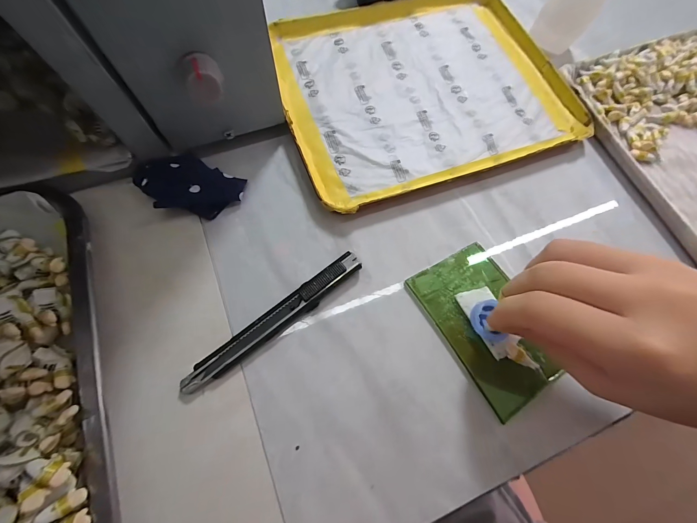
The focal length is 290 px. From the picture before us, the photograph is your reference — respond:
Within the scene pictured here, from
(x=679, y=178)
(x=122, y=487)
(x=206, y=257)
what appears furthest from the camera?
(x=679, y=178)

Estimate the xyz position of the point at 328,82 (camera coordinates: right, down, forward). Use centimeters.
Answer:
(-1.8, -16.0, 26.4)

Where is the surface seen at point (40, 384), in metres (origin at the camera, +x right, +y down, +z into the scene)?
(-0.168, 0.067, 0.161)

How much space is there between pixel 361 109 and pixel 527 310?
0.686 feet

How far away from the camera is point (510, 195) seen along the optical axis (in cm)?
24.0

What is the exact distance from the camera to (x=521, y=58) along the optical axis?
283 mm

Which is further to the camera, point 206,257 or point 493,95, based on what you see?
point 493,95

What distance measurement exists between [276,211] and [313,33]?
0.190 m

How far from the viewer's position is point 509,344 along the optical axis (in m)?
0.191

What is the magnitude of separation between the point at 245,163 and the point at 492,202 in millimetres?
200

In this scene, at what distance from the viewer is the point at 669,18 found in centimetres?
40.3

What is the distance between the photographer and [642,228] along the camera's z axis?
23.6 cm

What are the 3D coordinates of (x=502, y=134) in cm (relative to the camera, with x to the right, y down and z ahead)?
(13.1, -10.9, 25.2)

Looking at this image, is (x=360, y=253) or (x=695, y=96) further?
(x=695, y=96)

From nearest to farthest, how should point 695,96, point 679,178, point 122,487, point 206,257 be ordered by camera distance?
point 122,487, point 206,257, point 679,178, point 695,96

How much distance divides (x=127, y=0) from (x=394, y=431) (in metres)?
0.275

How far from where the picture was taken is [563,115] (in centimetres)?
26.4

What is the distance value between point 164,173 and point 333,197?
12.7 cm

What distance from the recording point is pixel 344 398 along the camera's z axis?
0.610ft

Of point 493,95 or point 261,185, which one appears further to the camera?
point 493,95

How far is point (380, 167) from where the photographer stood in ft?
0.788

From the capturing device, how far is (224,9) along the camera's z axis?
0.187 m

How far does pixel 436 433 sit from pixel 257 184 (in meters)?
0.215
